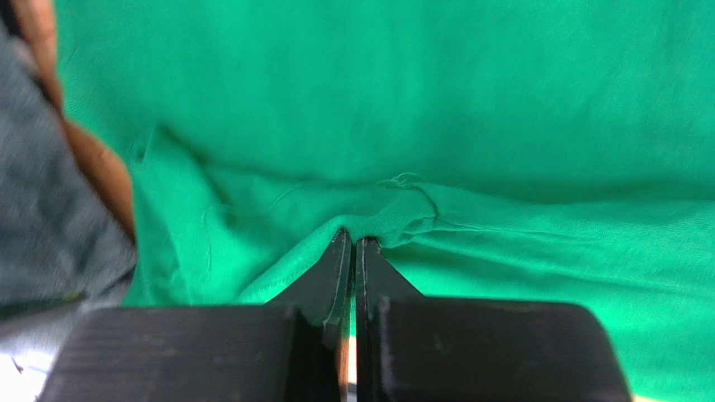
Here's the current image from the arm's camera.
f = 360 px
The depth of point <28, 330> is 20.9 cm.
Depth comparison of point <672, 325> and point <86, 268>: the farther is point <86, 268>.
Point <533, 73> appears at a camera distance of 13.8 cm.
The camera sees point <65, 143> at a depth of 22.7 cm.
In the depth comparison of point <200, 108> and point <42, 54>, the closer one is point <200, 108>.
